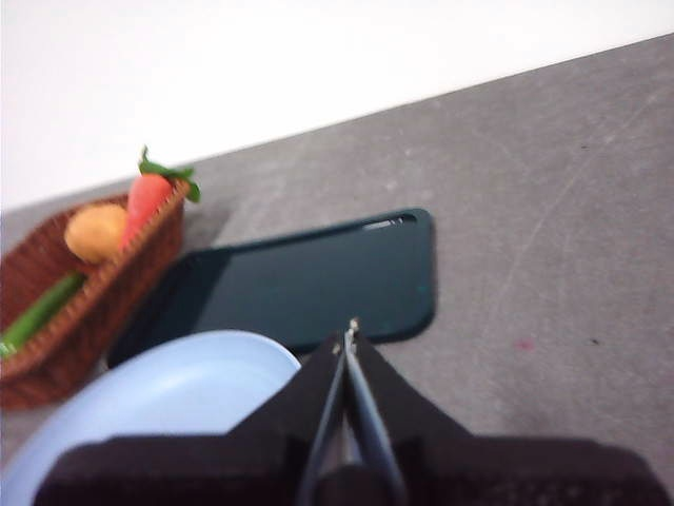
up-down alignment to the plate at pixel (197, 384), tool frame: Down by 5 inches.
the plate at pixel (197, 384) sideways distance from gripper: Left by 4 inches.
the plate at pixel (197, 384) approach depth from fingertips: 7 inches.
